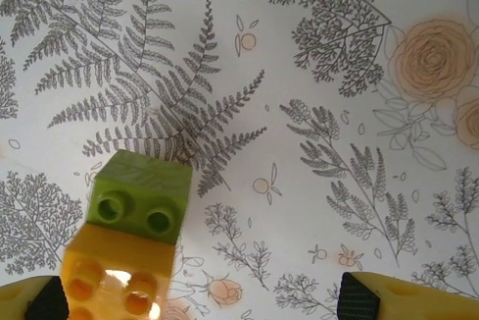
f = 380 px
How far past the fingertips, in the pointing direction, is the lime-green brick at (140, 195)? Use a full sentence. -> Only counting the approach direction, the lime-green brick at (140, 195) is forward of the fingertip plane by 57 mm.
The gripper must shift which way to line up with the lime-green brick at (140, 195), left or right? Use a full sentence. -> The side of the gripper that the lime-green brick at (140, 195) is on is the left.
